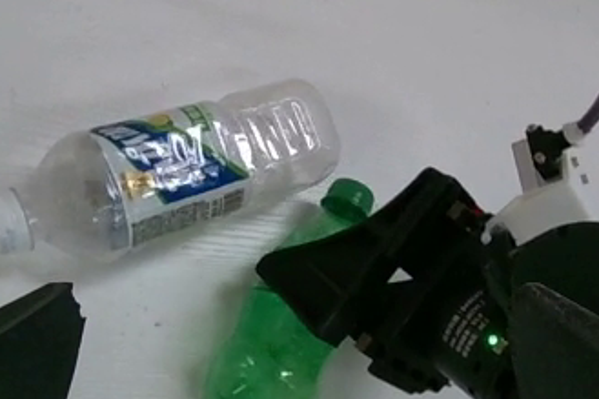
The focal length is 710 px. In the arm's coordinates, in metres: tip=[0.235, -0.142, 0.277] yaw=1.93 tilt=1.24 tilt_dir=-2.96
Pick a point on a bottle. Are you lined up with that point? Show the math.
Bottle: at (126, 183)
Where the gripper would land if lowered vertically: (73, 385)
Gap right in the image ≈ 0.005 m
Gap up in the image ≈ 0.092 m
Image right, in the arm's axes = (cos(yaw), sin(yaw)) = (cos(1.93), sin(1.93)) = (-0.352, 0.936)
Image up, in the arm's axes = (-sin(yaw), cos(yaw)) = (-0.936, -0.352)
Move = gap right × image right + gap up × image up = 0.005 × (-0.352, 0.936) + 0.092 × (-0.936, -0.352) = (-0.088, -0.028) m
Target = tip + move = (0.235, -0.142) + (-0.088, -0.028) = (0.147, -0.170) m
Distance to move = √((-0.088)² + (-0.028)²) = 0.092 m
Lined up (within 0.02 m)? 0.092 ≥ 0.02, so no
